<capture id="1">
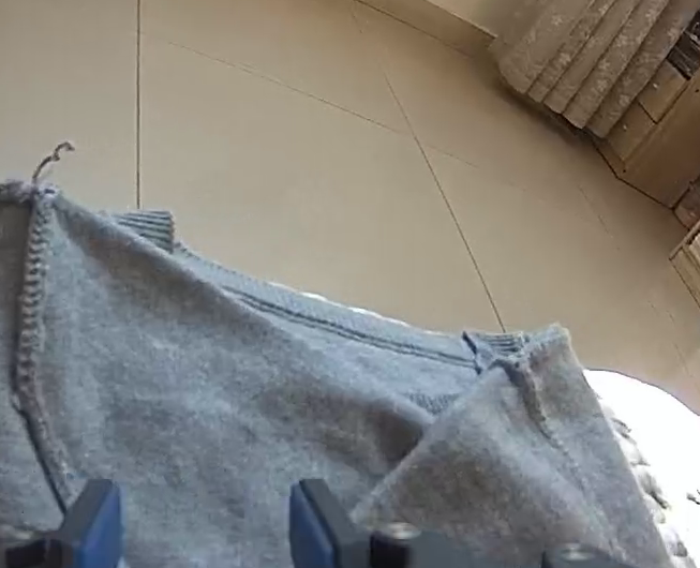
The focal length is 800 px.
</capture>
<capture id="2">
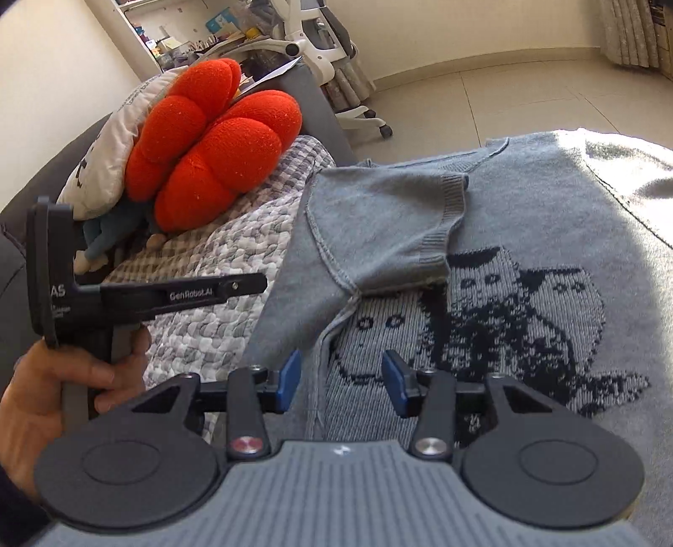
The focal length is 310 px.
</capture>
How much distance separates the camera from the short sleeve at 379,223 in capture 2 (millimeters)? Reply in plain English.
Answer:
268 millimeters, roughly.
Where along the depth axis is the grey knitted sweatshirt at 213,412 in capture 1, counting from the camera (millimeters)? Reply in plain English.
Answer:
The grey knitted sweatshirt at 213,412 in capture 1 sits about 218 millimeters away.
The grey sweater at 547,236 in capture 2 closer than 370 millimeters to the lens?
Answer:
yes
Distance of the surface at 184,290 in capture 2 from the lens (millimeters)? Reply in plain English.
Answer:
172 millimeters or so.
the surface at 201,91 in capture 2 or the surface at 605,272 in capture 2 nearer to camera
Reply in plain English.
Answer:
It's the surface at 605,272 in capture 2.
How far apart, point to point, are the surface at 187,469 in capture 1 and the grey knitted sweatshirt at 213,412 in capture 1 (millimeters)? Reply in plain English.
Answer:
Straight line: 22 millimeters.
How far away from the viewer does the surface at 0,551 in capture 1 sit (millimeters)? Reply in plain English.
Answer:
Somewhere near 90 millimeters.
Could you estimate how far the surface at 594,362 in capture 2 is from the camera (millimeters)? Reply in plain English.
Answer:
Its depth is about 123 millimeters.
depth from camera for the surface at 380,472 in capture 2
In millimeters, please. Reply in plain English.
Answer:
The surface at 380,472 in capture 2 sits about 49 millimeters away.
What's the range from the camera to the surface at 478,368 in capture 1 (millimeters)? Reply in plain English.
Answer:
Approximately 333 millimeters.
